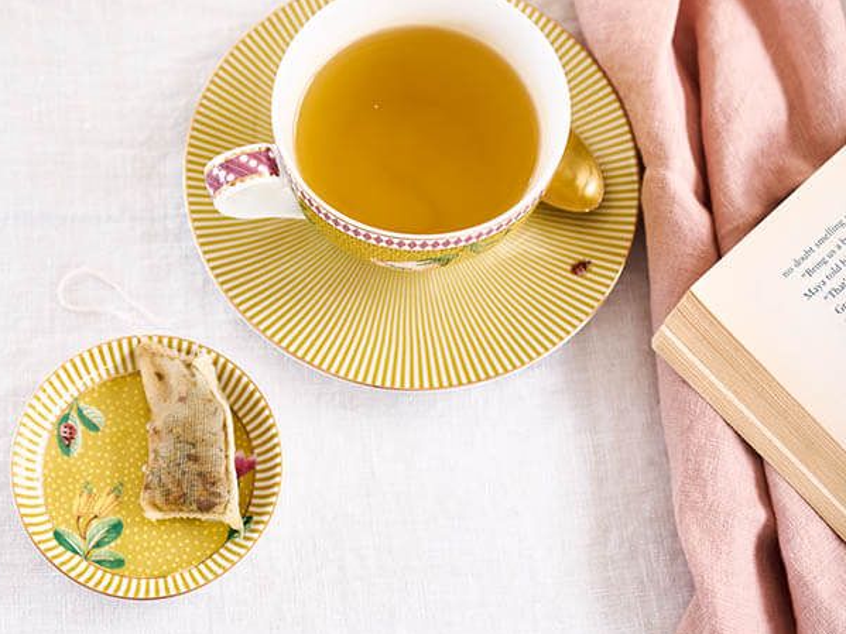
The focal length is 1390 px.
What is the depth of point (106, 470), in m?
0.53
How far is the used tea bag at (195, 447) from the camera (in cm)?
52.7
